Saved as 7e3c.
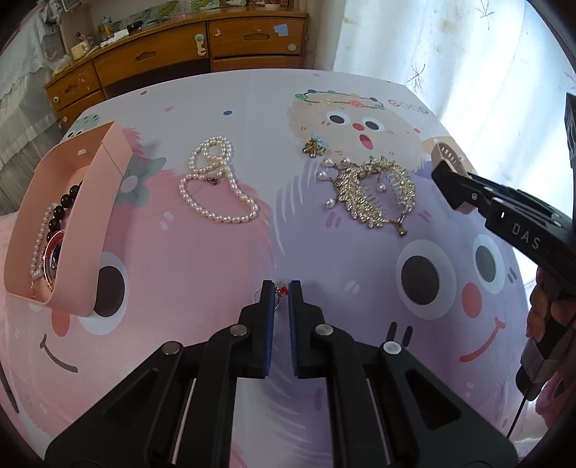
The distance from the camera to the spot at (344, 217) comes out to 7 inches.
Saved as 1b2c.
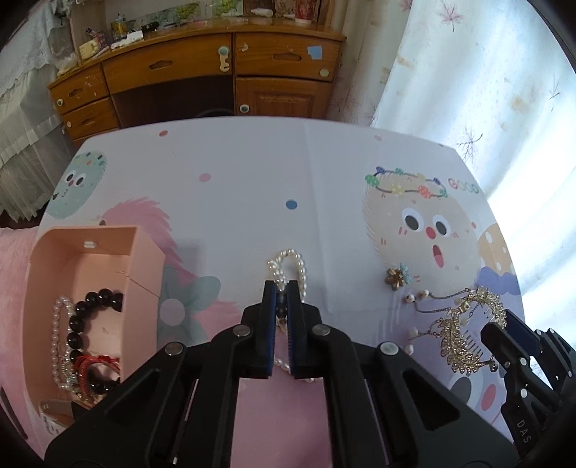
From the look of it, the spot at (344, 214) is 8 inches from the camera.
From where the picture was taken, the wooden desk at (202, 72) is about 22 inches away.
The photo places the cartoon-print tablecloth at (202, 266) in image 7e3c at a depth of 6 inches.
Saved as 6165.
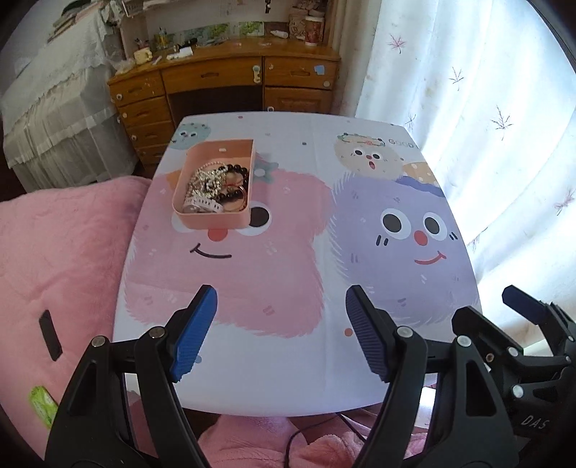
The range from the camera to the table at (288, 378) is 10 inches.
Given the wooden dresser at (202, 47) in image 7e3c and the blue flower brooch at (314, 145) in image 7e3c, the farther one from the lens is the wooden dresser.
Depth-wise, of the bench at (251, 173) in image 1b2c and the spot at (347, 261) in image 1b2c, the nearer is the spot at (347, 261) in image 1b2c.
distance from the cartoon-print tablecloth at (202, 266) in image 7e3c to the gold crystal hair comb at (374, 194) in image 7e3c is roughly 6 inches
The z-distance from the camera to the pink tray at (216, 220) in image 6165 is 13 inches.
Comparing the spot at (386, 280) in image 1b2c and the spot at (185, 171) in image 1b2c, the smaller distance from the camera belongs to the spot at (386, 280) in image 1b2c.
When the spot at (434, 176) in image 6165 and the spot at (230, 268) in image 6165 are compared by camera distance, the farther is the spot at (434, 176) in image 6165.
